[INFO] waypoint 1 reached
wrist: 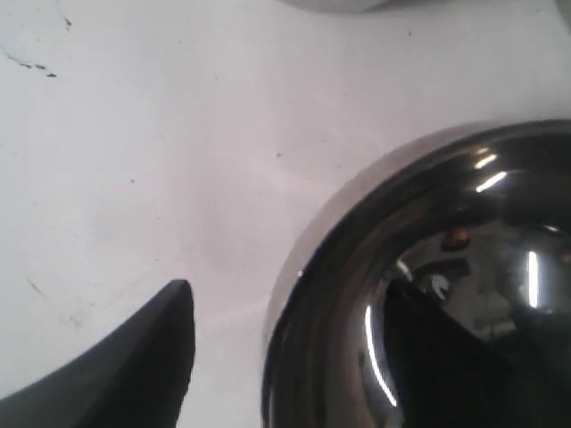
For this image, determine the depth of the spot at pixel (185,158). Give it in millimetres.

around 140 millimeters

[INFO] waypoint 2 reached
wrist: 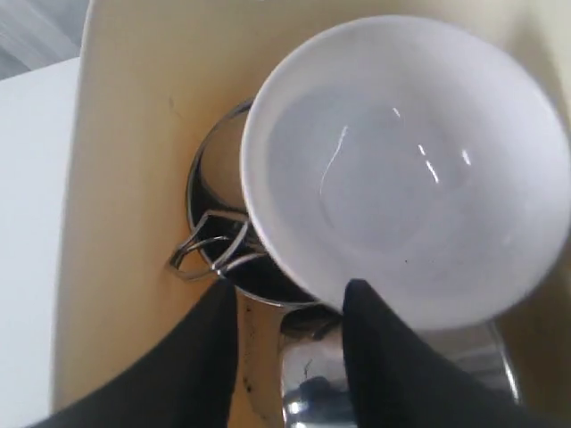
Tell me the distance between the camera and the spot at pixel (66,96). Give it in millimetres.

around 357 millimeters

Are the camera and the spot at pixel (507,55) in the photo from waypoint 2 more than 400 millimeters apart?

no

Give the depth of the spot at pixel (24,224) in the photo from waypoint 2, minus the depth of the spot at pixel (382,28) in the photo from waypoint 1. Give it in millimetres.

184 millimeters

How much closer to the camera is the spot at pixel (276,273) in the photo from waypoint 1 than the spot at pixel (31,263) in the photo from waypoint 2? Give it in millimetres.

167 millimeters

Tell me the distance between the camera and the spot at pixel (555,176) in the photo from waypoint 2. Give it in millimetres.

around 161 millimeters

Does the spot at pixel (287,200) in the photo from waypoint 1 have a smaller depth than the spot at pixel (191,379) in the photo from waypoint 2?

no

